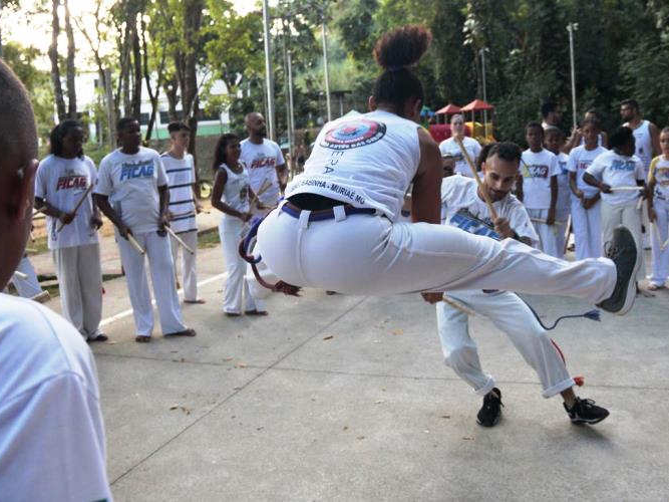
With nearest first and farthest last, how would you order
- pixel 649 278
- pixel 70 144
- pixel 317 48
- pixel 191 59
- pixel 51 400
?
pixel 51 400 < pixel 70 144 < pixel 649 278 < pixel 191 59 < pixel 317 48

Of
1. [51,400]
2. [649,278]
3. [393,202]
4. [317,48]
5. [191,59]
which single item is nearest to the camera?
[51,400]

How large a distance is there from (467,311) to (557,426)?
0.84 metres

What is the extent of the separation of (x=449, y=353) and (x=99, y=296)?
4039mm

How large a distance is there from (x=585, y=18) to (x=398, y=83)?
1291 inches

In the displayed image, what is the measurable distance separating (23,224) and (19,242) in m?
0.03

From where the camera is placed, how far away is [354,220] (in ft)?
12.3

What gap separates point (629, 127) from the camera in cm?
919

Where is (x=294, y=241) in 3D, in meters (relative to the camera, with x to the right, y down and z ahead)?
(-0.19, -0.05, 3.81)

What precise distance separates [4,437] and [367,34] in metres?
49.1

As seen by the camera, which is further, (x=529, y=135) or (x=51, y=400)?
(x=529, y=135)

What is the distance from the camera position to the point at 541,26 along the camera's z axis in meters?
31.9

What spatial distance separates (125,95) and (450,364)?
61.8ft

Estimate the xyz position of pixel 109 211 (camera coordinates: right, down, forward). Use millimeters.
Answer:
(-2057, -363, 7354)

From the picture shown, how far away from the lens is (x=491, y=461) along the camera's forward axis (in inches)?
166

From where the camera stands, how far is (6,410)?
1.00 m

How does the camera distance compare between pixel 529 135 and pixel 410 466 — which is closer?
pixel 410 466

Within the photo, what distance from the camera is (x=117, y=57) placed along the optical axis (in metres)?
22.2

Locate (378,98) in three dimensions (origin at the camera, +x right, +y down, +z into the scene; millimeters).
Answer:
(234, -803, 4219)

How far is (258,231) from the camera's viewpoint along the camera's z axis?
13.4 feet

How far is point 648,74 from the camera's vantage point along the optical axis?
91.8 ft

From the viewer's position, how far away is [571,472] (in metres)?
4.03

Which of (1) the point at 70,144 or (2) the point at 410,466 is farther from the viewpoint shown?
(1) the point at 70,144
